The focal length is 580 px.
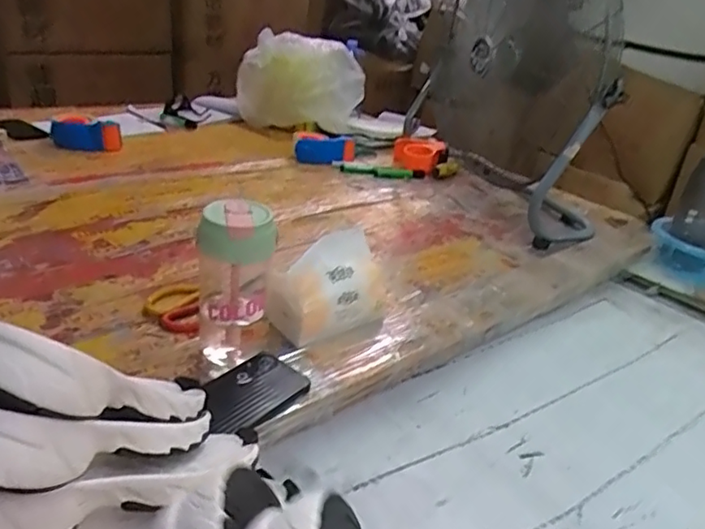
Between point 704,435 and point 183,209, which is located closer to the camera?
point 704,435

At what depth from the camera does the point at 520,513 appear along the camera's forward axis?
23.30 inches

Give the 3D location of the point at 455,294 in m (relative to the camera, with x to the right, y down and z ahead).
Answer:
(0.159, 0.047, 0.892)

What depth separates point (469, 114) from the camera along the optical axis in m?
1.342

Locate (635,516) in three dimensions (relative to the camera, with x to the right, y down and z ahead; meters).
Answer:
(0.296, 0.264, 0.603)

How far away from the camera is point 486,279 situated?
94.1 cm

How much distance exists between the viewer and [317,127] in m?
1.667

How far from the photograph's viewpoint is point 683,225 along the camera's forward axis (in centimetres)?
109.5

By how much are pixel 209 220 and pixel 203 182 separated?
623mm

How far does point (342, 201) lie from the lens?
47.65 inches

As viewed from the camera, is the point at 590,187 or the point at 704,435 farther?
the point at 590,187

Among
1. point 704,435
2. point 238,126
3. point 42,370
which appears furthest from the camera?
point 238,126

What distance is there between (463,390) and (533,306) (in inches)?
7.96

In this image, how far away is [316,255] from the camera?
74.7 centimetres

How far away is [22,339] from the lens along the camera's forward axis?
35.4 centimetres

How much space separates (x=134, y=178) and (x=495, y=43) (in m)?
0.796

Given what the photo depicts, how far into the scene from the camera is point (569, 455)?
2.214ft

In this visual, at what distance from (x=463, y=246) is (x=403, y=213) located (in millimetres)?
176

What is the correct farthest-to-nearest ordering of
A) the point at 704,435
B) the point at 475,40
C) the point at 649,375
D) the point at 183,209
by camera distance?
1. the point at 475,40
2. the point at 183,209
3. the point at 649,375
4. the point at 704,435

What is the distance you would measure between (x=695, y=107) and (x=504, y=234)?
121.6cm

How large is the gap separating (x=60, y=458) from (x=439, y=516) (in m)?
0.368

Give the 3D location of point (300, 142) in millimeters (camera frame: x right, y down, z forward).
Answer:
(-132, -309, 1456)

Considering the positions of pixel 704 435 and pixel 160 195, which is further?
pixel 160 195
